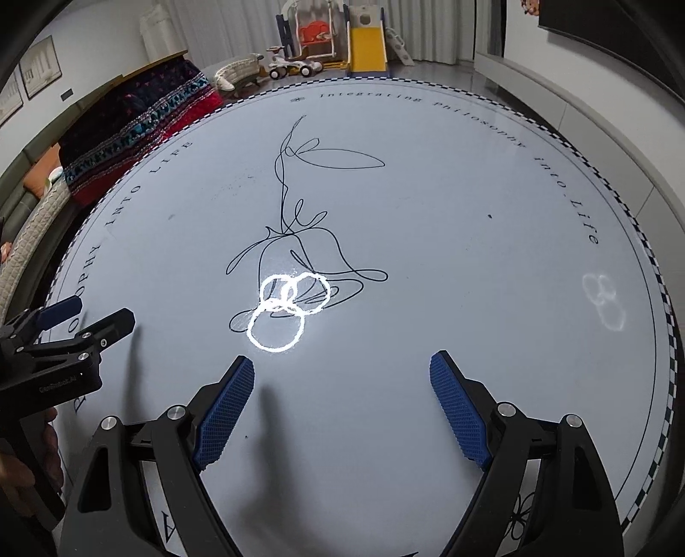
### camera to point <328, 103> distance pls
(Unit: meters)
About 0.320 m.

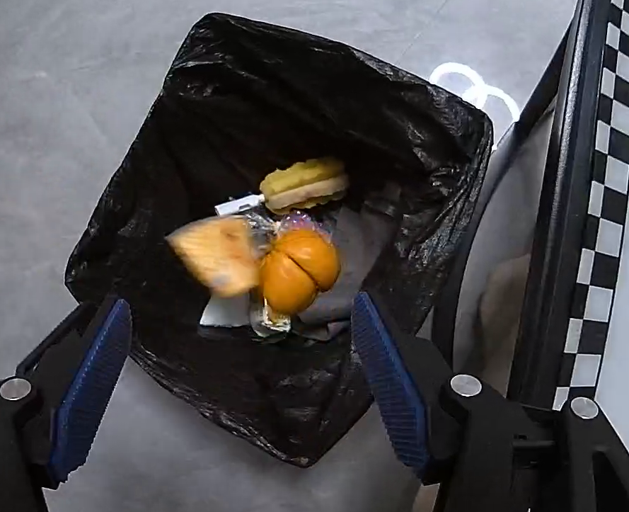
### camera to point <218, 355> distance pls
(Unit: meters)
About 0.477 m.

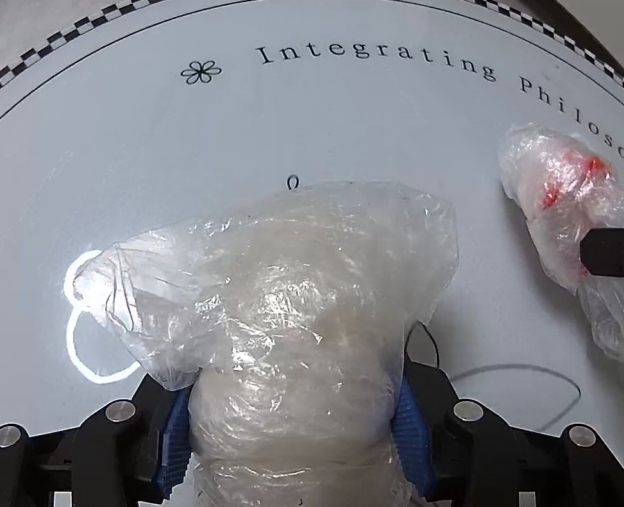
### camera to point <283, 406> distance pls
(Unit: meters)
About 0.076 m.

